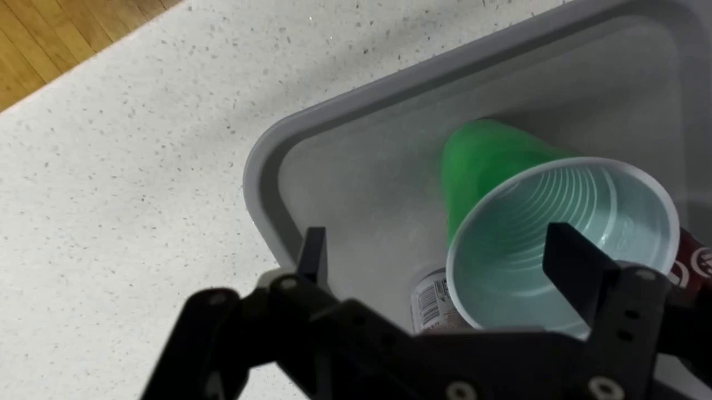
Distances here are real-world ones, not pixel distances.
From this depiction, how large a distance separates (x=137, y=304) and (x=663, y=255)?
0.36 metres

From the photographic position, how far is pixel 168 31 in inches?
9.53

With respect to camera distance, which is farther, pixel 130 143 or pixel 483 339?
pixel 130 143

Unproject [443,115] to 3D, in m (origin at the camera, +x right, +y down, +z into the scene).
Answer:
(0.054, -0.051, 0.261)

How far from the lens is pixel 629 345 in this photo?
80 millimetres

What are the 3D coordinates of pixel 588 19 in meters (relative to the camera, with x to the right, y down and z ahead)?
(0.130, -0.100, 0.230)

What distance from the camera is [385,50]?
0.25 m

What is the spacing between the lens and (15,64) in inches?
43.31

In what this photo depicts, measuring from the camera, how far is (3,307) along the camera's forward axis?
336 mm

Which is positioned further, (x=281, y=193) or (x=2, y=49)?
(x=2, y=49)

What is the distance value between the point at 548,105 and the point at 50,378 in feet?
1.56

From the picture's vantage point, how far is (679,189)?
285 mm

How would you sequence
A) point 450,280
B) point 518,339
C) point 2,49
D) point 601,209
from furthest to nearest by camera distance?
point 2,49, point 601,209, point 450,280, point 518,339

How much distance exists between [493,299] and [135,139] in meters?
0.24

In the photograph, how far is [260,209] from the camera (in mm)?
275

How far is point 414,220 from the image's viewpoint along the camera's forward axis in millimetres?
295

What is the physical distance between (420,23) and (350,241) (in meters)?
0.16

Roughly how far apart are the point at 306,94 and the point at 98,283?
0.23 m

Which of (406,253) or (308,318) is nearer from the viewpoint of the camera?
(308,318)

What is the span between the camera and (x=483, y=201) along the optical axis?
0.498ft

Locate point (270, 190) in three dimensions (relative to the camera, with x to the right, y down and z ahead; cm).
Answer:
(-6.2, -0.4, 27.9)

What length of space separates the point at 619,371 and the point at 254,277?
28.3cm

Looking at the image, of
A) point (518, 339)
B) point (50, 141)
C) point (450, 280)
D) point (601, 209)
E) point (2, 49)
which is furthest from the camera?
point (2, 49)
